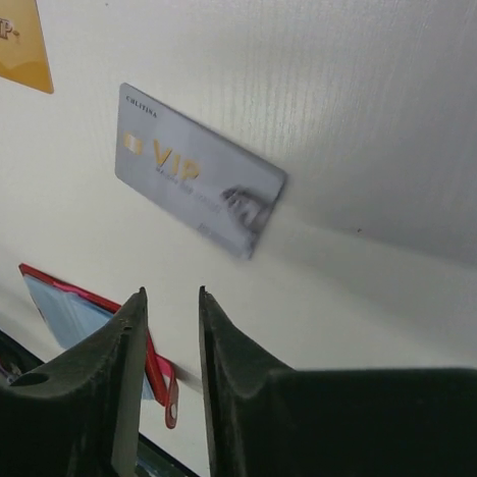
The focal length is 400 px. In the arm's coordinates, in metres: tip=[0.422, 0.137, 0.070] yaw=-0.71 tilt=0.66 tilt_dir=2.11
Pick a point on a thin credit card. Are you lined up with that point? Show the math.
Thin credit card: at (201, 177)
Going straight down, the gripper lands at: (244, 230)
Error right in the image ≈ -0.023 m
Error up in the image ≈ 0.019 m
Image right, in the arm's axes = (cos(yaw), sin(yaw)) = (cos(-0.71), sin(-0.71)) = (0.758, -0.652)
Image up, in the arm's axes = (-sin(yaw), cos(yaw)) = (0.652, 0.758)
Move = error right × image right + error up × image up = -0.023 × (0.758, -0.652) + 0.019 × (0.652, 0.758) = (-0.005, 0.029) m
Target = tip + move = (0.422, 0.137) + (-0.005, 0.029) = (0.417, 0.166) m
Length of the move = √((-0.005)² + 0.029²) = 0.029 m
Lined up (within 0.02 m)? 0.029 ≥ 0.02, so no
